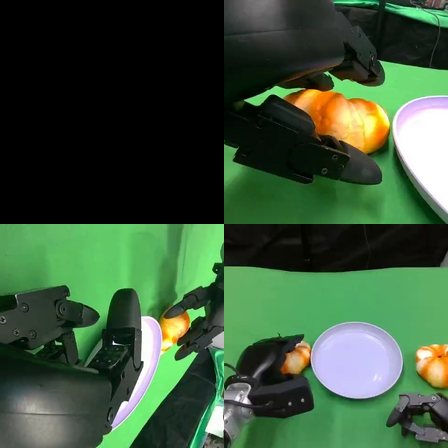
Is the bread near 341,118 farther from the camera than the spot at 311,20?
yes
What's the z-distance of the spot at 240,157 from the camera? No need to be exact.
I'd estimate 0.08 m.
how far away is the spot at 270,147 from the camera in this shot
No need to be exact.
The depth is 0.08 m.
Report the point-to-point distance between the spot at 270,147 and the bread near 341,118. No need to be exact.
~0.06 m
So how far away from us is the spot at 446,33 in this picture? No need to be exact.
That's 0.66 m.
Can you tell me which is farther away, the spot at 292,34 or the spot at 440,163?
My answer is the spot at 440,163.
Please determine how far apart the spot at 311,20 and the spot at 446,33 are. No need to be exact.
0.77 m
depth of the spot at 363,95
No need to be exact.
I'd estimate 0.27 m.
